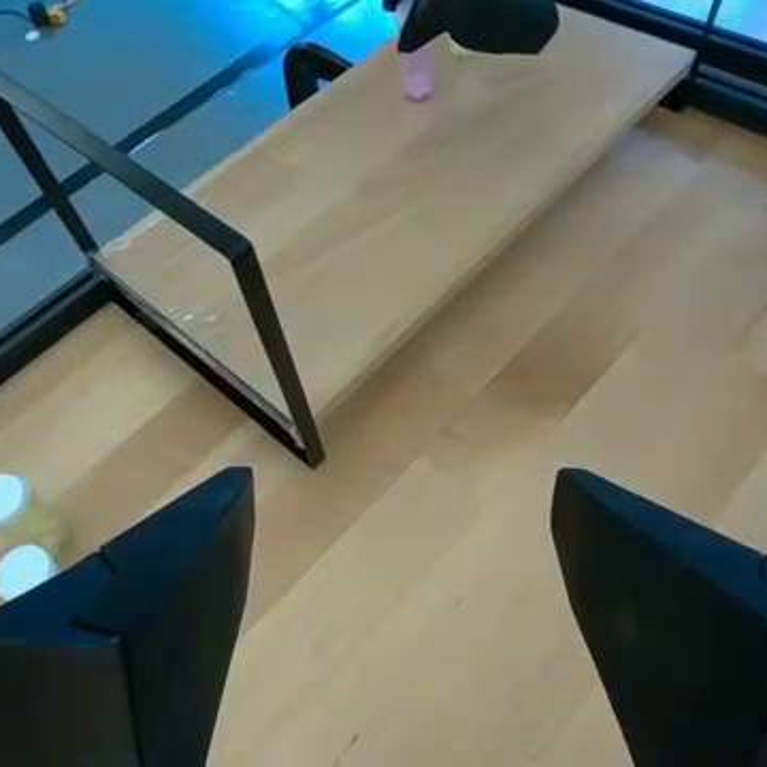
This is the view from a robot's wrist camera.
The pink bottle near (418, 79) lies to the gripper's right.
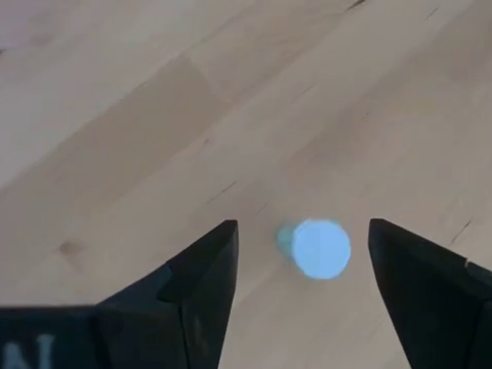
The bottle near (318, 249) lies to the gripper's right.
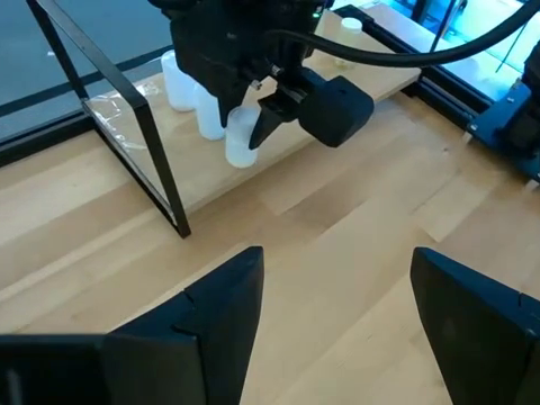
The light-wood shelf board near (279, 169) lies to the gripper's left.
